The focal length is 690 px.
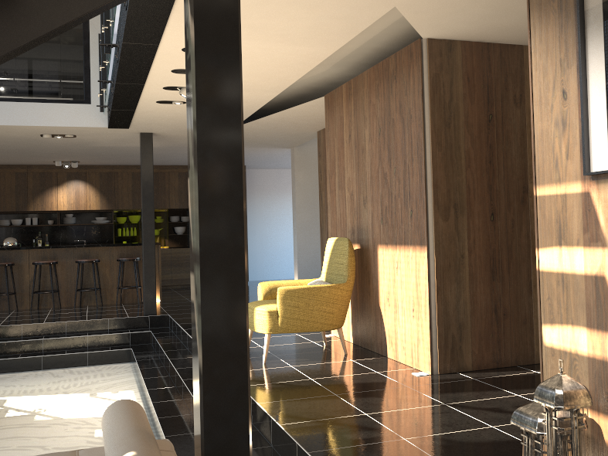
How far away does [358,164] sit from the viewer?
6.76 metres

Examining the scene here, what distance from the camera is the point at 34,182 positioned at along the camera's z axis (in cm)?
1432

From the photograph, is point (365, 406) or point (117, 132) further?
point (117, 132)

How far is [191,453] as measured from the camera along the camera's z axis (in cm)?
487

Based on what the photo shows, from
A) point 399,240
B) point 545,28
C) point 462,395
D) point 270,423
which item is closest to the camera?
point 545,28

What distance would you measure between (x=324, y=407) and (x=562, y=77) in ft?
8.64

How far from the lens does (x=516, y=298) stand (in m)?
5.66

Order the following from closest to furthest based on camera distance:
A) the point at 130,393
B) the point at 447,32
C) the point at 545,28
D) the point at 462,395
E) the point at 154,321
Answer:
the point at 545,28 < the point at 462,395 < the point at 447,32 < the point at 130,393 < the point at 154,321

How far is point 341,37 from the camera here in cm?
538

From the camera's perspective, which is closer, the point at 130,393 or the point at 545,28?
the point at 545,28

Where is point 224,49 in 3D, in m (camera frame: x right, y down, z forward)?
(-0.28, -0.63, 2.43)

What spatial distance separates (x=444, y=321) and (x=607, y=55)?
3.12 m

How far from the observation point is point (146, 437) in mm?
2399

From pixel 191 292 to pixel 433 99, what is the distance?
3501 mm

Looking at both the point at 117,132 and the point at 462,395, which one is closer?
the point at 462,395

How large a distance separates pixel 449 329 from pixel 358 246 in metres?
1.64

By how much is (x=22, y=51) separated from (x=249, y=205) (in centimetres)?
1335

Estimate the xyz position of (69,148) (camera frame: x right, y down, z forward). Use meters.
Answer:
(-4.03, -1.36, 11.87)

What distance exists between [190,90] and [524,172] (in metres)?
3.96

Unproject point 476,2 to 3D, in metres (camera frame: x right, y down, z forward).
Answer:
(1.18, -1.54, 4.60)

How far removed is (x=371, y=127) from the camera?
6421 millimetres

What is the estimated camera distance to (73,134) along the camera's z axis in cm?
1019

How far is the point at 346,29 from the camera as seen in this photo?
5.17 meters
